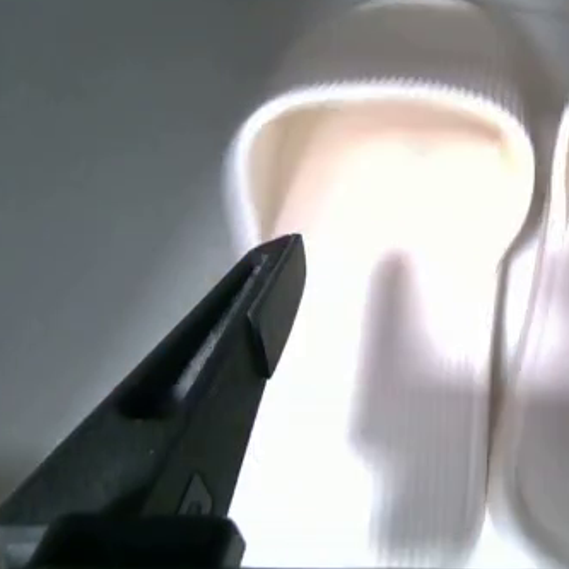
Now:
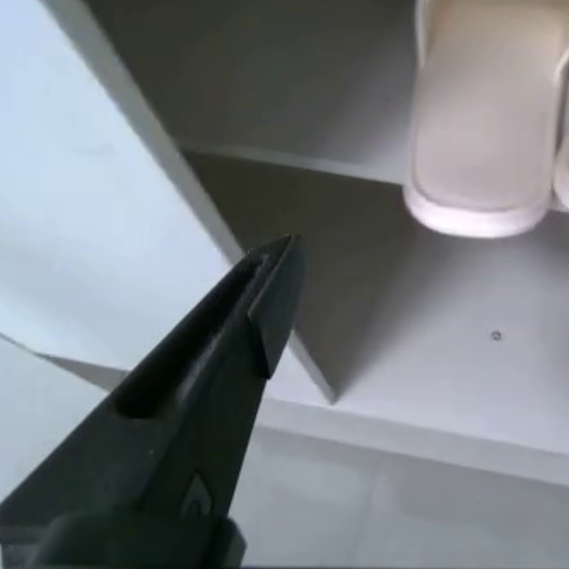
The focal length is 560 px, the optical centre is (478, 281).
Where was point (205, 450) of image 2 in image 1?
on the gripper
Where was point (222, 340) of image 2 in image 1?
on the gripper
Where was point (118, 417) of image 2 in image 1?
on the gripper
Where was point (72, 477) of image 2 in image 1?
on the gripper
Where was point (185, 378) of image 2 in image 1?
on the gripper
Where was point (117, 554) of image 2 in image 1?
on the gripper
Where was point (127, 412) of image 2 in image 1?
on the gripper
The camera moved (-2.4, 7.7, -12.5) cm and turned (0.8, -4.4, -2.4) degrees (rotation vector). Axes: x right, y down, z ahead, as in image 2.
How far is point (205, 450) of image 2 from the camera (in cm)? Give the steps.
Same point in image 1: it moves with the camera, so can't triangulate
Depth ≈ 8.0 cm
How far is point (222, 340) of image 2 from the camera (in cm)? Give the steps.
Same point in image 1: it moves with the camera, so can't triangulate
Depth ≈ 8.8 cm
